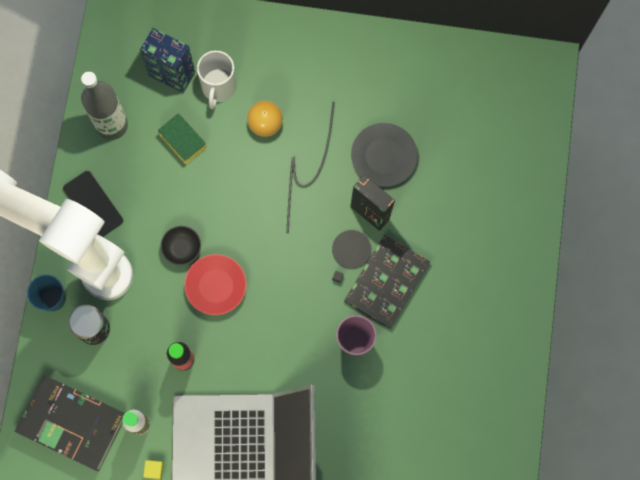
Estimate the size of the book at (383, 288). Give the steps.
True size ≈ 18.1 cm
Endpoints: (367, 315), (407, 248)
Size in the image = sqrt((407 - 367)^2 + (315 - 248)^2) = 78 px
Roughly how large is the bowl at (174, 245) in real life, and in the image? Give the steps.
True size ≈ 9.1 cm
Endpoints: (160, 245), (200, 245)
Size in the image = 200 - 160 = 40 px
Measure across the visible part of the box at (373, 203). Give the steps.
True size ≈ 10.9 cm
Endpoints: (353, 187), (389, 217)
Size in the image = sqrt((389 - 353)^2 + (217 - 187)^2) = 47 px
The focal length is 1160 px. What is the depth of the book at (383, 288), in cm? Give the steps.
Distance = focal length * true size / size in the image = 1160 * 18.1 / 78 = 269.2 cm
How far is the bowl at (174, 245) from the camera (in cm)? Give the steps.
Distance = focal length * true size / size in the image = 1160 * 9.1 / 40 = 263.9 cm
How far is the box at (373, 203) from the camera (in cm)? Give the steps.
Distance = focal length * true size / size in the image = 1160 * 10.9 / 47 = 269.0 cm
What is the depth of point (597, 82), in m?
3.43
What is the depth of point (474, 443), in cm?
257.6
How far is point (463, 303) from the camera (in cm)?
264.7
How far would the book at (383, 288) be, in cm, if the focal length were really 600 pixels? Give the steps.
Distance = focal length * true size / size in the image = 600 * 18.1 / 78 = 139.2 cm
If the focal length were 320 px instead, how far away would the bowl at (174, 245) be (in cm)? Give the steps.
Distance = focal length * true size / size in the image = 320 * 9.1 / 40 = 72.8 cm
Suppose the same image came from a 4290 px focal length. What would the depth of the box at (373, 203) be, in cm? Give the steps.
Distance = focal length * true size / size in the image = 4290 * 10.9 / 47 = 994.9 cm
